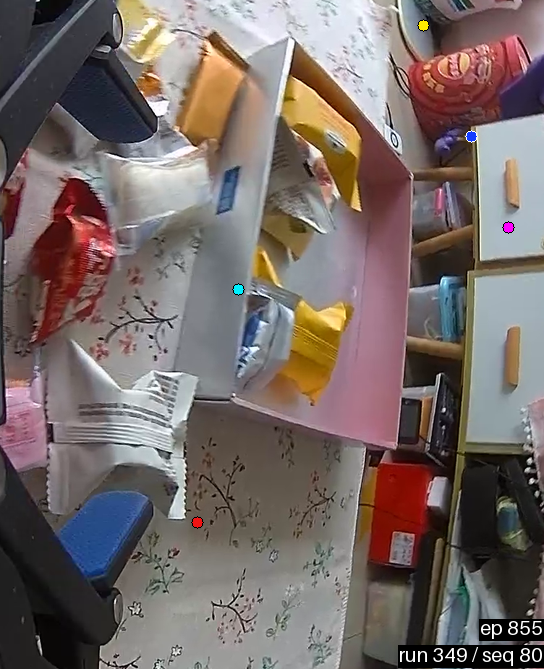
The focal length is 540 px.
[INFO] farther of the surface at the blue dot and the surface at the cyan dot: The surface at the blue dot.
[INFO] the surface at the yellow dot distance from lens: 153.4 cm.
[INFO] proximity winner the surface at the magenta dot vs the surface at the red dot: The surface at the red dot.
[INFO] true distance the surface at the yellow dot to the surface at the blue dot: 57.2 cm.
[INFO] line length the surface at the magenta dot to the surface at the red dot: 102.3 cm.
